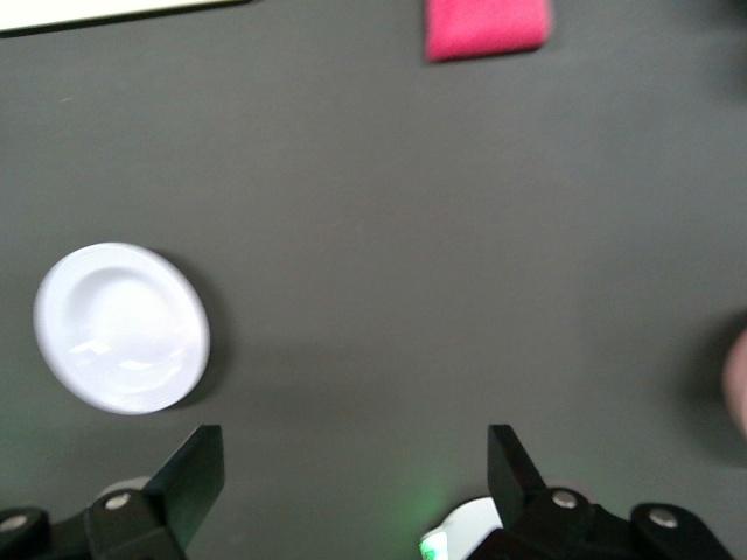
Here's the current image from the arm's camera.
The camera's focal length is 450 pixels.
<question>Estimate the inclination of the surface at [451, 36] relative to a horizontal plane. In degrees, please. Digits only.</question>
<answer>5</answer>
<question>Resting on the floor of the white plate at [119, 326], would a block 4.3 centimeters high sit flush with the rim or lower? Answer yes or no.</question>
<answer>no</answer>
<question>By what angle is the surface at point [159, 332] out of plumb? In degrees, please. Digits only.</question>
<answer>79</answer>
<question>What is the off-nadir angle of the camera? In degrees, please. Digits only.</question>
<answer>13</answer>
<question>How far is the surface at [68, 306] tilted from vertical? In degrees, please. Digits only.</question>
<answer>65</answer>
